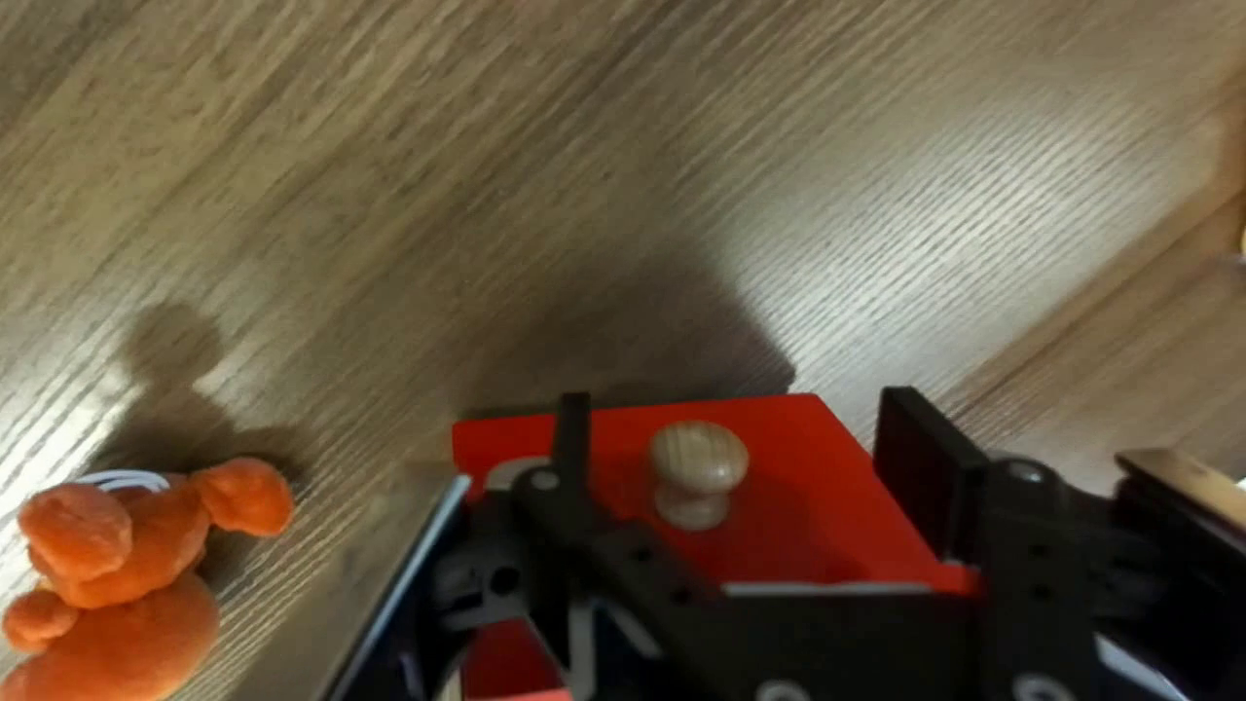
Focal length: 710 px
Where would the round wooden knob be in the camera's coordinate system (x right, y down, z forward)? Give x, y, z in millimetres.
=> (17, 24, 172)
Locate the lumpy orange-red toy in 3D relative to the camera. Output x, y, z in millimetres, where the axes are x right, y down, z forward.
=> (-129, 68, 179)
